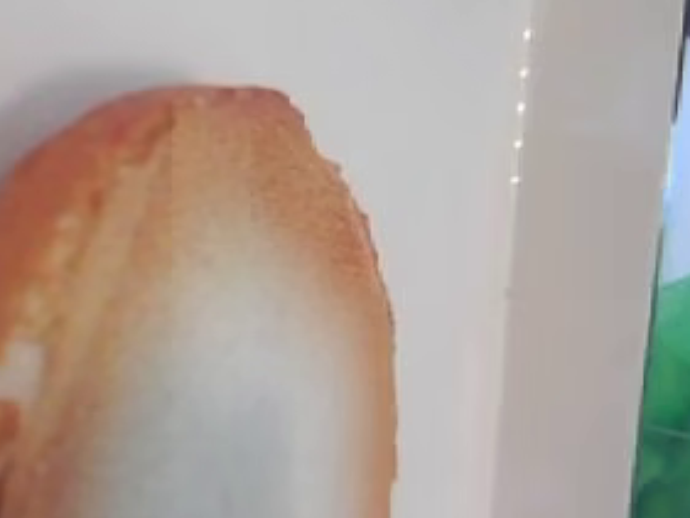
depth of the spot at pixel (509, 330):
23.5 cm
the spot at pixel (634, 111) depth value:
22.1 cm
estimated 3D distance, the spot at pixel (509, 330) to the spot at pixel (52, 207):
13.9 cm
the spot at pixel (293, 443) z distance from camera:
13.6 cm
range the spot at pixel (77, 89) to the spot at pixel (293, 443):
4.8 cm
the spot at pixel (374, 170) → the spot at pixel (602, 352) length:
6.6 cm
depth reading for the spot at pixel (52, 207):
11.0 cm
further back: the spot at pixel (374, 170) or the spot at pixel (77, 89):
The spot at pixel (374, 170)
